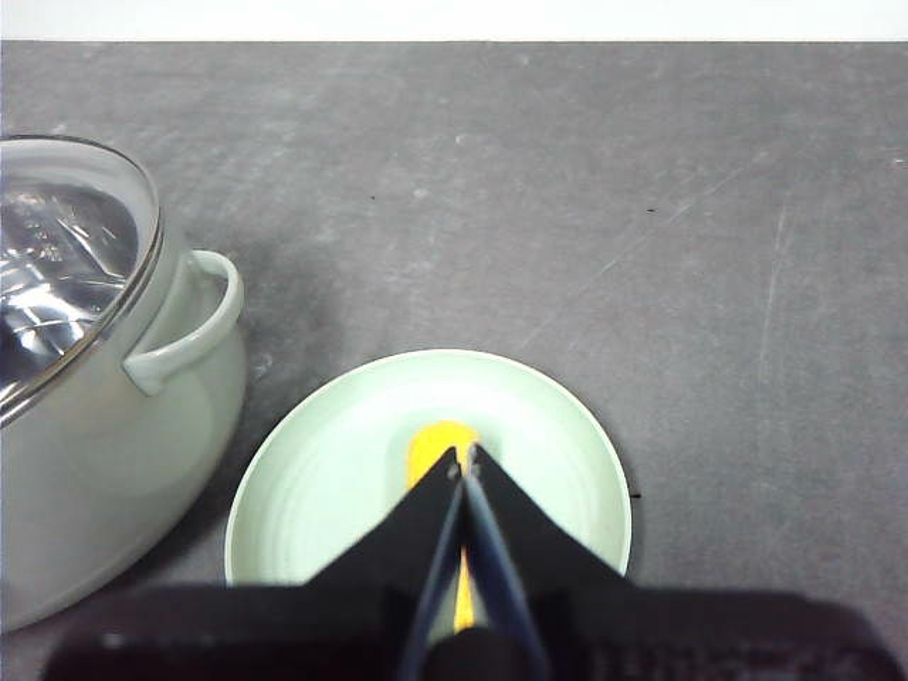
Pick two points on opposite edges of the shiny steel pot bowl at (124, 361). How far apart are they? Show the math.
Physical size ≈ 21.2 cm
Opposite edges: (122, 155), (122, 569)
Size in the image = 569 − 155 = 414 px
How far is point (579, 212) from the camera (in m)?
0.501
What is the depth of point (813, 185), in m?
0.495
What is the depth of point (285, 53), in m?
0.739
